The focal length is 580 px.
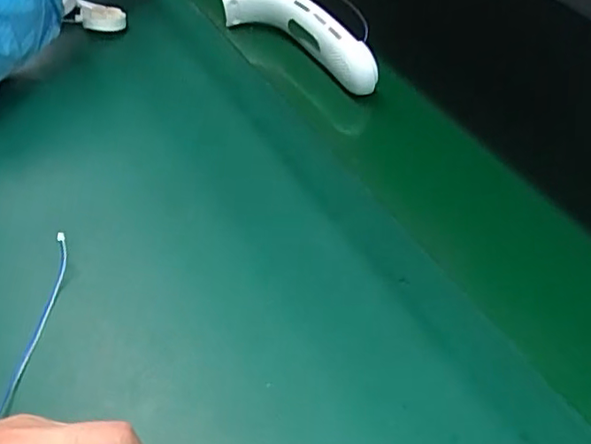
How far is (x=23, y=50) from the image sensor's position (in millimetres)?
507

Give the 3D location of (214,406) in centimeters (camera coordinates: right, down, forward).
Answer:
(-5.0, 11.2, 34.9)

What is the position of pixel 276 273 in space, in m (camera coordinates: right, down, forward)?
(-0.014, 0.037, 0.415)

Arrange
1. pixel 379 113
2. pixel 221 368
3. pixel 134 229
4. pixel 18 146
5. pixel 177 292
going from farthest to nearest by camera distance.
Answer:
pixel 379 113 > pixel 18 146 > pixel 134 229 > pixel 177 292 > pixel 221 368

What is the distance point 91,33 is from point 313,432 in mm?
468

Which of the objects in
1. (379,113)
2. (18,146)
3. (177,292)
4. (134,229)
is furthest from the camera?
(379,113)

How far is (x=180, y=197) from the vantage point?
0.475 m

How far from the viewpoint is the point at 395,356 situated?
372 millimetres

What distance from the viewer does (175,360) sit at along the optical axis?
1.209 ft

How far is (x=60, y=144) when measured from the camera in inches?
19.87

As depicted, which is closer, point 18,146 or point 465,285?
point 465,285

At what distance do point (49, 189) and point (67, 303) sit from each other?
0.128 m

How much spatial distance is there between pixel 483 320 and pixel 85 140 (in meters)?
0.367

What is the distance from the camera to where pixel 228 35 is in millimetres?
639

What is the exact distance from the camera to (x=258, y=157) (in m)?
0.496

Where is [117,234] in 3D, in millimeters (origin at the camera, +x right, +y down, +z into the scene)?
(-139, 10, 441)

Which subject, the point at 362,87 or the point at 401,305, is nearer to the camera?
the point at 401,305

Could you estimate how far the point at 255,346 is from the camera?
381 millimetres

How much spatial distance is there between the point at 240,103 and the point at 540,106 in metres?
0.841

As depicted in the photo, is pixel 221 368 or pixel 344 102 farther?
pixel 344 102

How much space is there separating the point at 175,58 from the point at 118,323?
1.079ft

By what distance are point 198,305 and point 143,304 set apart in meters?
0.038

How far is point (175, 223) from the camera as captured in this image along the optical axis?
0.452m
